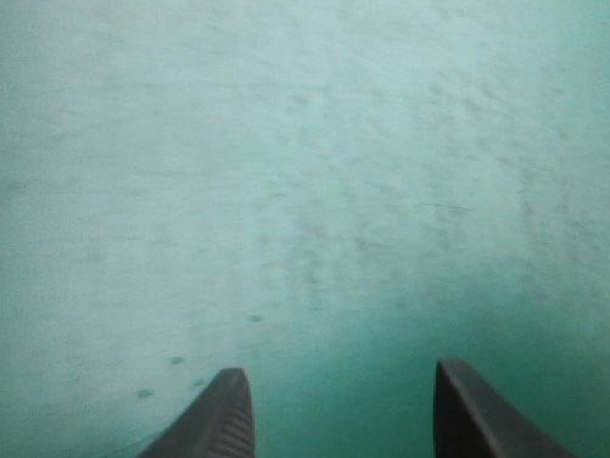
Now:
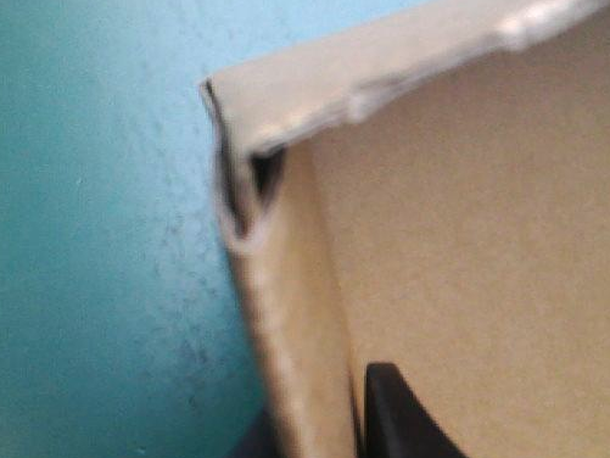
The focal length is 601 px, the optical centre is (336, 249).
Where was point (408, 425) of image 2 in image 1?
on the gripper
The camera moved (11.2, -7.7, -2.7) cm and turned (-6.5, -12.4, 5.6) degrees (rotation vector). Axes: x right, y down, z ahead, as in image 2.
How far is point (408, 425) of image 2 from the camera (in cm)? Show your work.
Same point in image 1: it moves with the camera, so can't triangulate
Depth ≈ 9.0 cm
